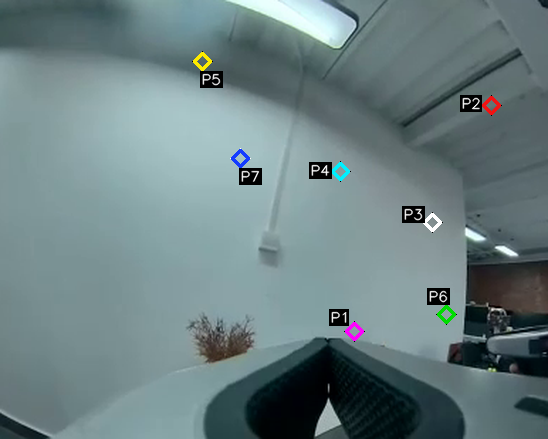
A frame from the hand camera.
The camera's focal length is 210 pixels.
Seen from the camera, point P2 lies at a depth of 0.874 m.
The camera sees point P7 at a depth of 1.147 m.
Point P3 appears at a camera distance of 1.497 m.
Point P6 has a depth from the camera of 1.354 m.
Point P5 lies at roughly 1.203 m from the camera.
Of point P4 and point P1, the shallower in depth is point P1.
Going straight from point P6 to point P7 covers 2.021 m.
